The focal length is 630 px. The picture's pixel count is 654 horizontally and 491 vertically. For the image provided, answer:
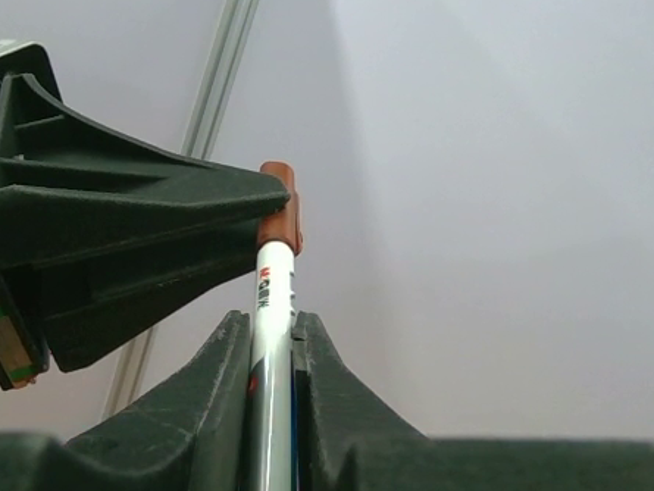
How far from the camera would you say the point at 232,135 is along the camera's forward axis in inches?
34.13

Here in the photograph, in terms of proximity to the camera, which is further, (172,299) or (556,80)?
(556,80)

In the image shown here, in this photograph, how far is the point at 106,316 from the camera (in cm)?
18.1

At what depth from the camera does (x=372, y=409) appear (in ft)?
0.293

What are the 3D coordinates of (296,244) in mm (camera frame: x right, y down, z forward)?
(-9, 0, 180)

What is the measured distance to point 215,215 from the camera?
6.74 inches

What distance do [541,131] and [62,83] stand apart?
0.519 metres

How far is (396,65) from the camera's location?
76.5 centimetres

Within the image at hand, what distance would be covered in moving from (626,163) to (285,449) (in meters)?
0.637

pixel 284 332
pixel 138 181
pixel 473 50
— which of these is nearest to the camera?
pixel 284 332

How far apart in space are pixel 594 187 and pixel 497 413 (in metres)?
0.264

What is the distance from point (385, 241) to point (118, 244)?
0.614 m

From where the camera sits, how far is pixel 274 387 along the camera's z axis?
0.120 metres

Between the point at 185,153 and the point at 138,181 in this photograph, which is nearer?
the point at 138,181

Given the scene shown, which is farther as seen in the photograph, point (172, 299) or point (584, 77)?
point (584, 77)

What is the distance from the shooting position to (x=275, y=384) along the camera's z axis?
12.0 centimetres

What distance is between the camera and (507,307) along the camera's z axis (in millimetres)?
701

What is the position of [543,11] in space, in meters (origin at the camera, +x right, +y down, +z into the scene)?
(0.233, -0.254, 0.691)

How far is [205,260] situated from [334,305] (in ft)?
2.017

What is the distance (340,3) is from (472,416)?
1.725 ft

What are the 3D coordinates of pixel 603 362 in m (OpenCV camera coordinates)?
(0.283, 0.120, 0.658)

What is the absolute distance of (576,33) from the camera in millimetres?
675

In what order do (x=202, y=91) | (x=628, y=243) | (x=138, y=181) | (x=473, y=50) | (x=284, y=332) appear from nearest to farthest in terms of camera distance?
(x=284, y=332) → (x=138, y=181) → (x=628, y=243) → (x=473, y=50) → (x=202, y=91)
